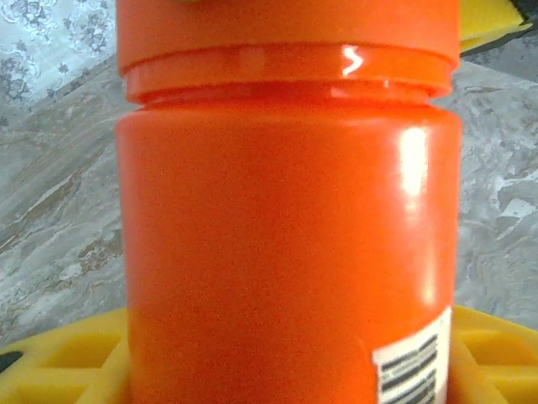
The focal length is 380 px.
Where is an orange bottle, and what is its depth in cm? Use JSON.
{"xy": [288, 158], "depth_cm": 4.5}
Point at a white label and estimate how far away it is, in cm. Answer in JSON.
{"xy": [412, 365], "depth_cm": 5.3}
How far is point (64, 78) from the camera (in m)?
0.47
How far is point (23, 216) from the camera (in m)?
0.34
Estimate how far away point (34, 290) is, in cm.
29.6
